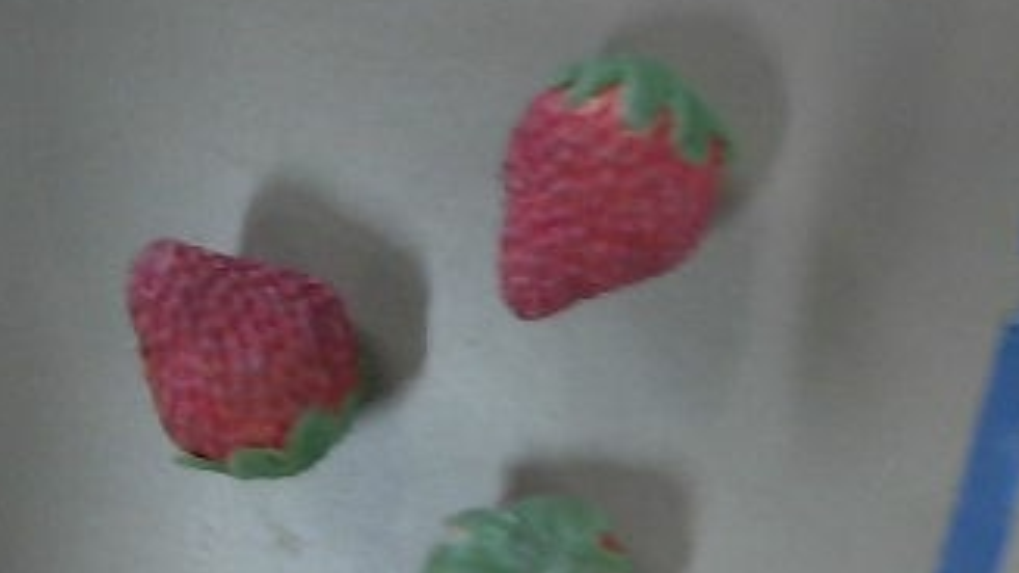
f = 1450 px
<question>What's the minimum gripper opening that fits around the strawberry near 615,154? (in centimetres)</question>
<answer>2.9 cm</answer>
<question>How far from the camera would you say the strawberry near 615,154 is? (in centimetres)</question>
<answer>19.3 cm</answer>
